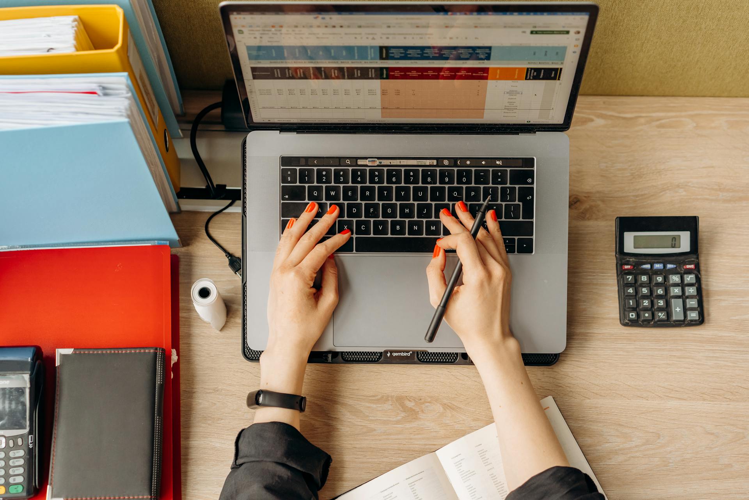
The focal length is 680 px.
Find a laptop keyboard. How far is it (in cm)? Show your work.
Pixel: (410, 196)
Edge pixels: (282, 194), (534, 201)
Apparent size = √((534 - 282)² + (201 - 194)²) = 252 px
Physical size ≈ 27.1 cm
Distance from the camera = focal length · physical size / apparent size = 680 · 27.1 / 252 = 73.1 cm
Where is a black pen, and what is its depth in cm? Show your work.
Pixel: (454, 278)
Edge pixels: (427, 341), (490, 195)
Apparent size = √((490 - 427)² + (341 - 195)²) = 159 px
Physical size ≈ 16.4 cm
Distance from the camera = focal length · physical size / apparent size = 680 · 16.4 / 159 = 70.1 cm
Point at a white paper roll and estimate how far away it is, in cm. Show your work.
Pixel: (209, 303)
Edge pixels: (197, 279), (220, 330)
Apparent size = √((220 - 197)² + (330 - 279)²) = 56 px
Physical size ≈ 5.7 cm
Distance from the camera = focal length · physical size / apparent size = 680 · 5.7 / 56 = 69.2 cm
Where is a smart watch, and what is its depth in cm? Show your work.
Pixel: (275, 400)
Edge pixels: (247, 398), (306, 402)
Apparent size = √((306 - 247)² + (402 - 398)²) = 59 px
Physical size ≈ 6.1 cm
Distance from the camera = focal length · physical size / apparent size = 680 · 6.1 / 59 = 70.3 cm
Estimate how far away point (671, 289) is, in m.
0.768
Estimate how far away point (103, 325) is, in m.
0.747
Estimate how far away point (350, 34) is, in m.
0.638
